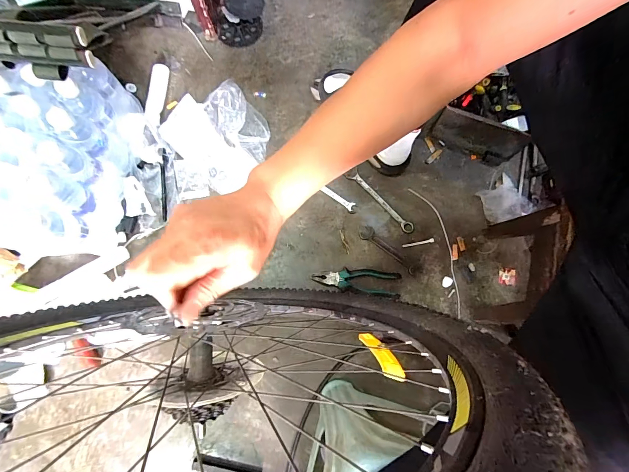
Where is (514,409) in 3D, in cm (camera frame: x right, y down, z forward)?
(12.6, 10.9, 20.1)

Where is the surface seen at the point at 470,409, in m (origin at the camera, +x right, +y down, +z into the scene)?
(0.113, 0.125, 0.230)

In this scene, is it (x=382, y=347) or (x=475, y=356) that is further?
(x=382, y=347)

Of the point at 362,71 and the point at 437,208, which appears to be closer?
the point at 362,71

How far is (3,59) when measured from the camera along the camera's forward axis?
515 millimetres

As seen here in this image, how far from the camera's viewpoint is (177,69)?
80.6cm

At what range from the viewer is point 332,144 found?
0.295 meters

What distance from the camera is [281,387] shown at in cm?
67.7

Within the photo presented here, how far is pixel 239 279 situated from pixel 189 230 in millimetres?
58

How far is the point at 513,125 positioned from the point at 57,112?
884 mm

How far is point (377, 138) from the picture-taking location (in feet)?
0.991

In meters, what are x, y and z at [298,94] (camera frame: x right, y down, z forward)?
(-0.039, -0.354, 0.796)

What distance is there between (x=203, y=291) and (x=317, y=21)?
0.862m

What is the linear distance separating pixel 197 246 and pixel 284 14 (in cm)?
86.0

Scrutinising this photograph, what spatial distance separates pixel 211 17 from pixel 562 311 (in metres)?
0.905

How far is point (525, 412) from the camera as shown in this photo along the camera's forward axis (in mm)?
196

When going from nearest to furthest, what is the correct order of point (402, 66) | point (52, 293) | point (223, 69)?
1. point (402, 66)
2. point (52, 293)
3. point (223, 69)

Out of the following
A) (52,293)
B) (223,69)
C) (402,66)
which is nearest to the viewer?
(402,66)

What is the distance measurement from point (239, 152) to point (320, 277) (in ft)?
1.137

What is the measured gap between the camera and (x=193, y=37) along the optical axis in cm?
81.6

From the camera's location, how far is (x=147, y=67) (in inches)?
32.06

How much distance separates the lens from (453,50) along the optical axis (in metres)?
0.277

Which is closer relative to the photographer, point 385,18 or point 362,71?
point 362,71
